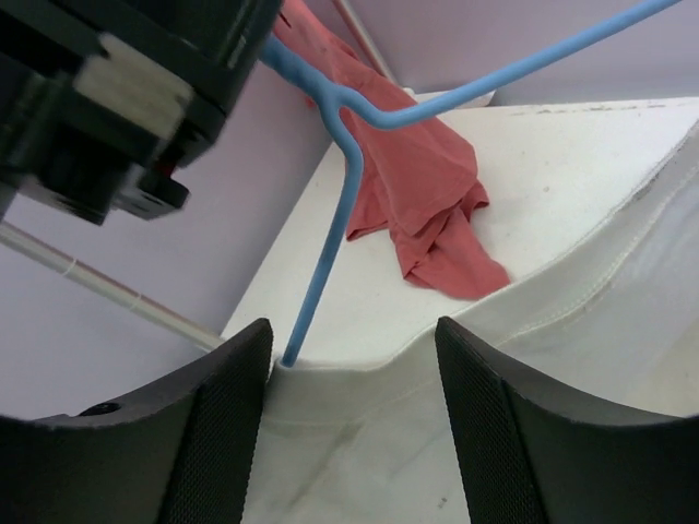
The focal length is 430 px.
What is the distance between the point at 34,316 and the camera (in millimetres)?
606

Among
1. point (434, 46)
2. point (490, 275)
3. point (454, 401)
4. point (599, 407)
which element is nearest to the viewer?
point (599, 407)

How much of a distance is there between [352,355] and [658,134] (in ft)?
1.639

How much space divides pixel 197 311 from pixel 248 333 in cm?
71.9

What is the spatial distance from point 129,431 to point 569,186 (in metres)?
0.620

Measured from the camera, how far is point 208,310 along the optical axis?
812 mm

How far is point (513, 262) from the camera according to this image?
1.844 ft

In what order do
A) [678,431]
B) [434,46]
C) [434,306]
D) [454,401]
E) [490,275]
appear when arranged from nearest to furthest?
[678,431]
[454,401]
[490,275]
[434,306]
[434,46]

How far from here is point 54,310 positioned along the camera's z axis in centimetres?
62.3

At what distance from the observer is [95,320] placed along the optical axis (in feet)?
2.196

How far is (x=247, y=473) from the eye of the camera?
0.391 ft

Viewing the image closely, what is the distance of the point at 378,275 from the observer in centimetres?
66.8

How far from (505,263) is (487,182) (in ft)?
0.484

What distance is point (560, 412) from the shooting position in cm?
7.1

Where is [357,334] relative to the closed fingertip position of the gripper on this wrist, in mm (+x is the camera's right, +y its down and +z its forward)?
(1, 79, 485)

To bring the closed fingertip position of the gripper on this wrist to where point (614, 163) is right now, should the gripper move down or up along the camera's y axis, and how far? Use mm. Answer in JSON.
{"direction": "up", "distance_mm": 157}

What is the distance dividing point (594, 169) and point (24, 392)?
0.858 m

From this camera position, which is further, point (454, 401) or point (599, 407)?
point (454, 401)

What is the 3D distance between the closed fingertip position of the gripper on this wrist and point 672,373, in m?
0.414

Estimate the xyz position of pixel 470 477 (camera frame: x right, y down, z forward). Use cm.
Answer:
(3.0, 5.5, 11.3)

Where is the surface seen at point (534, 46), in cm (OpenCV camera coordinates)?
(26.1, -32.9, 63.0)

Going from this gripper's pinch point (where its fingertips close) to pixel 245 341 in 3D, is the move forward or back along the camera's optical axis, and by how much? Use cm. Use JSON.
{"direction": "back", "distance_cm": 2.6}

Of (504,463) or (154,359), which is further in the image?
(154,359)

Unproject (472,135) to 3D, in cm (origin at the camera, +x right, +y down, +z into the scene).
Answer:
(19.0, -22.1, 71.3)

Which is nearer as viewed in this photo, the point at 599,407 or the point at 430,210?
the point at 599,407

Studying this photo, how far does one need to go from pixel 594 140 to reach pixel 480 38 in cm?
23.7

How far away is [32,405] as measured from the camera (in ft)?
2.049
